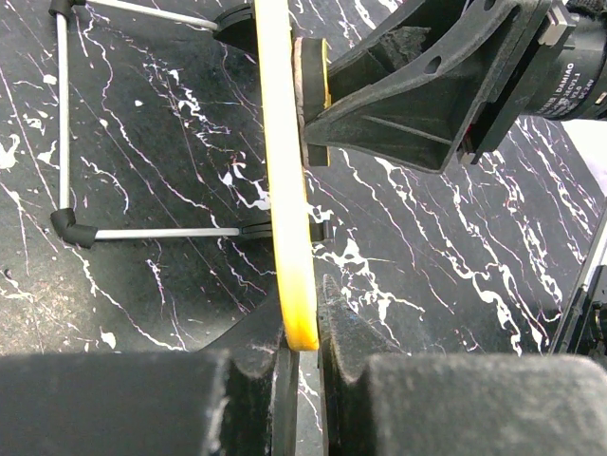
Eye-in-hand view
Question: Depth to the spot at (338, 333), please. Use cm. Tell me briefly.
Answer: About 8.9 centimeters from the camera.

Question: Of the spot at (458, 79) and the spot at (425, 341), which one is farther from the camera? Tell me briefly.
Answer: The more distant is the spot at (425, 341).

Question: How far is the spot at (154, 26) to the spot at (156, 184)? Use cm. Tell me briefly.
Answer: They're about 11.7 centimeters apart.

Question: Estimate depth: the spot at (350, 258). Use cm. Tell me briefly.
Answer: The depth is 32.1 centimeters.

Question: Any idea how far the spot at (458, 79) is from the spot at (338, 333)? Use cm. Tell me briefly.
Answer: It comes to 14.8 centimeters.

